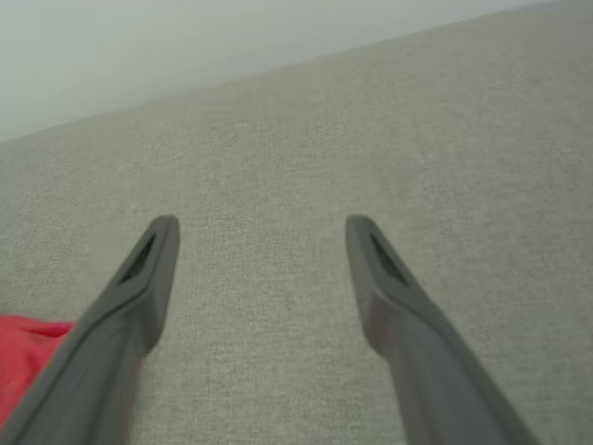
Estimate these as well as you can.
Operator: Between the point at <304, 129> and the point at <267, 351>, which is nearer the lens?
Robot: point at <267, 351>
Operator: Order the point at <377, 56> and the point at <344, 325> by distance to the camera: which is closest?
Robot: point at <344, 325>
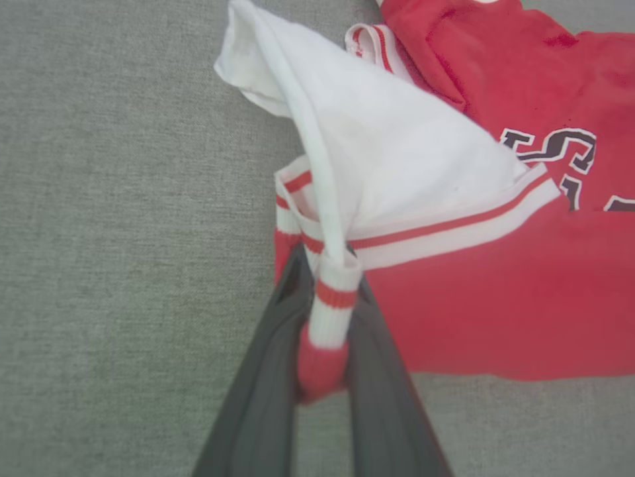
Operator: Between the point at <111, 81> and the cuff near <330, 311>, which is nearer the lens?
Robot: cuff near <330, 311>
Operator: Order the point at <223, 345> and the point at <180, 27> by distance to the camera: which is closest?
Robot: point at <223, 345>
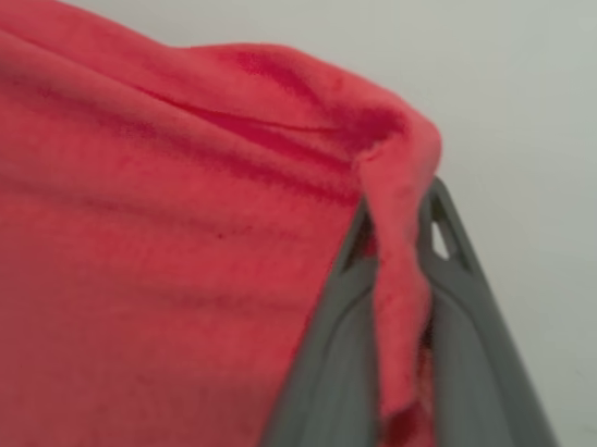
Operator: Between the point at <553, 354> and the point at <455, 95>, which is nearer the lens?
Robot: point at <455, 95>
